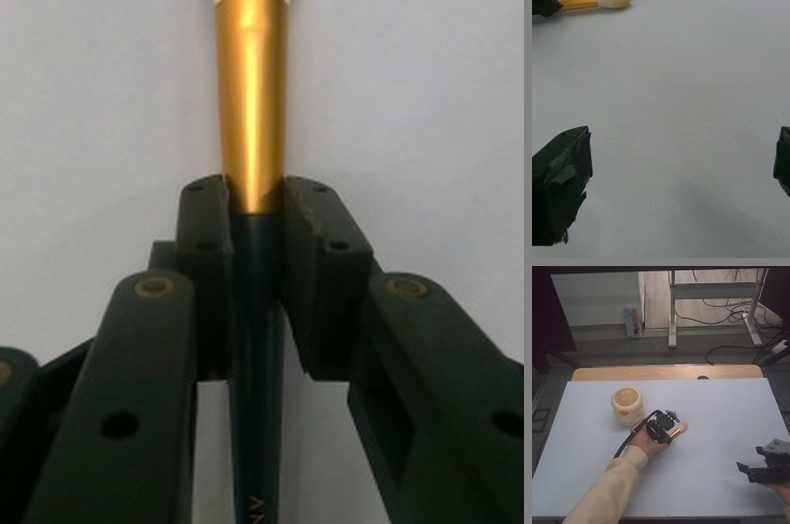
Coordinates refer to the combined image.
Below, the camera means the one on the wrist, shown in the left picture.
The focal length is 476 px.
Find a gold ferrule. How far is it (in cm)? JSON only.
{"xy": [252, 99], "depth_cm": 9.7}
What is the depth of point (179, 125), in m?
0.114
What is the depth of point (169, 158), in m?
0.114
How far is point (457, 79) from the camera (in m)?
0.114
